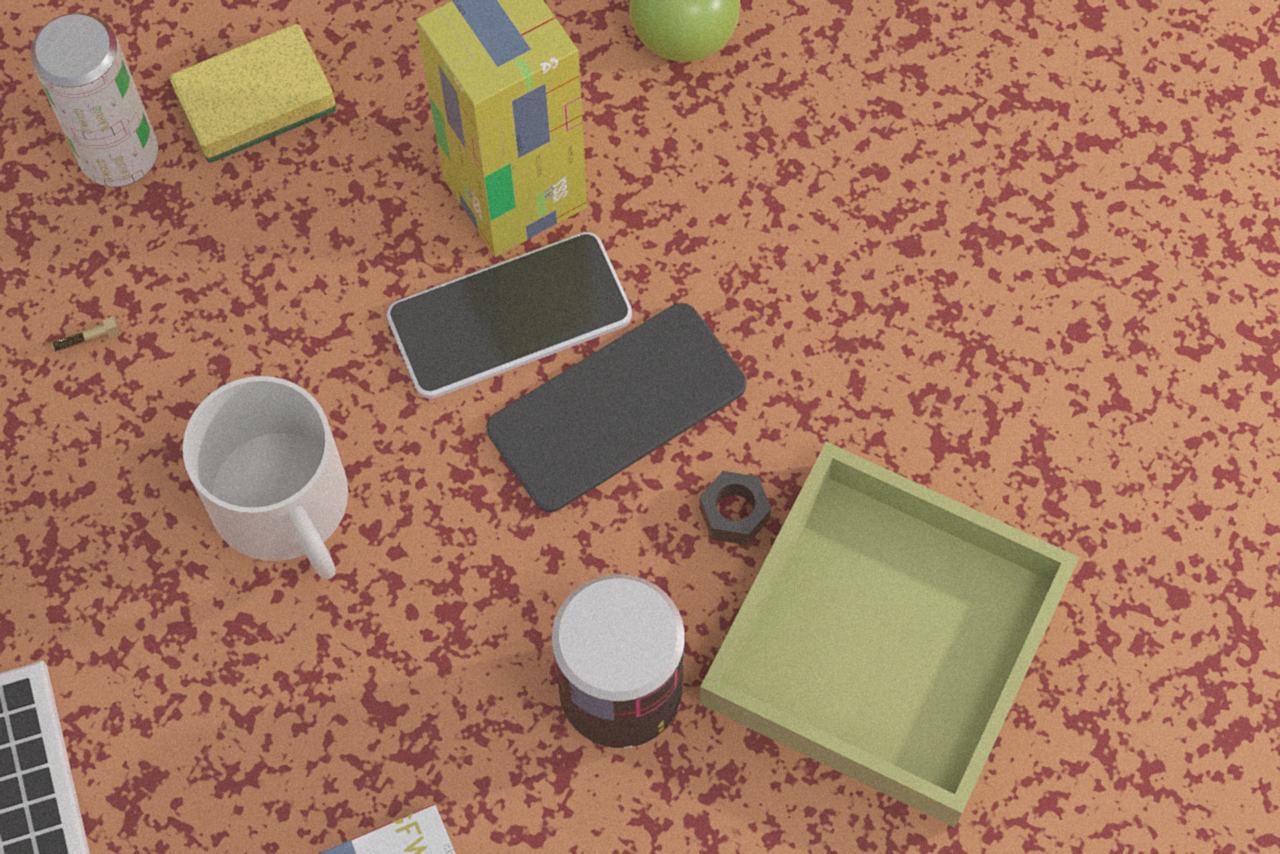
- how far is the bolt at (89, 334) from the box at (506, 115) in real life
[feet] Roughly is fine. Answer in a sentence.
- The bolt at (89, 334) lies at a distance from the box at (506, 115) of about 1 ft.
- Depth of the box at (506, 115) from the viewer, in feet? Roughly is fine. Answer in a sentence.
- The box at (506, 115) has a depth from the camera of 4 ft.
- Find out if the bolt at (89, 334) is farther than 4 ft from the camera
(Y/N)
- Y
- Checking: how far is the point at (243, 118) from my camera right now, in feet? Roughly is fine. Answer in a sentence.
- The distance between the camera and the point at (243, 118) comes out to 5 ft.
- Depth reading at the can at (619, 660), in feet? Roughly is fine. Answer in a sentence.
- The distance from the camera to the can at (619, 660) is 4 ft.
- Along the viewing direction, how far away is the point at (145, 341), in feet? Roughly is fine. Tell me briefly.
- The depth of the point at (145, 341) is 5 ft.
